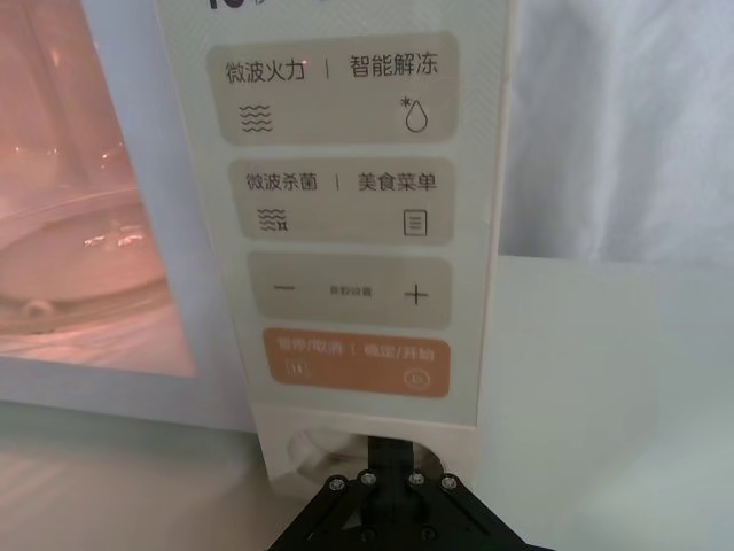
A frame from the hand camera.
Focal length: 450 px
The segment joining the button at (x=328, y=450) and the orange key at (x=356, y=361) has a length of 4.7cm.
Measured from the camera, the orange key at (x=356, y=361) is 14.3cm away.
